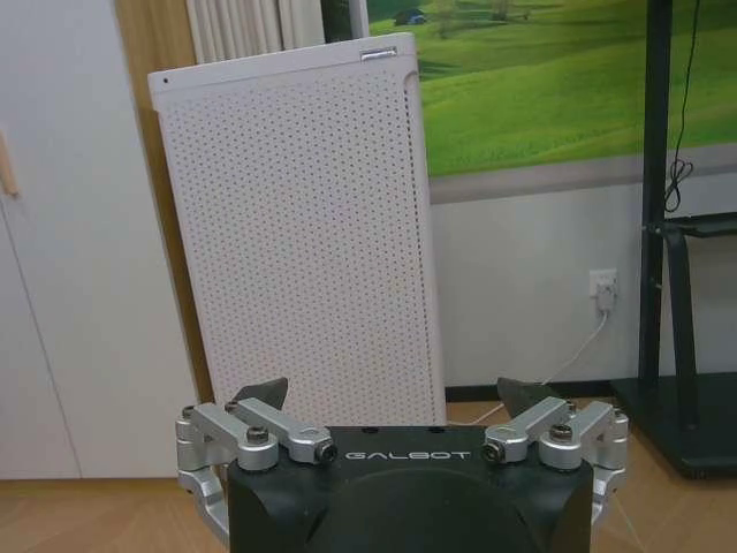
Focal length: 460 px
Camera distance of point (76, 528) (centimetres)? 116.5 cm.
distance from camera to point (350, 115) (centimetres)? 89.8 cm.
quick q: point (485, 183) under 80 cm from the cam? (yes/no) No.
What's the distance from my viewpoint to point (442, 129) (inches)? 54.2 in.
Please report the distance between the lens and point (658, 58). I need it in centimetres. 113.3 cm.
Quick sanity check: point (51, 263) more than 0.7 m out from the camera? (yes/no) Yes.
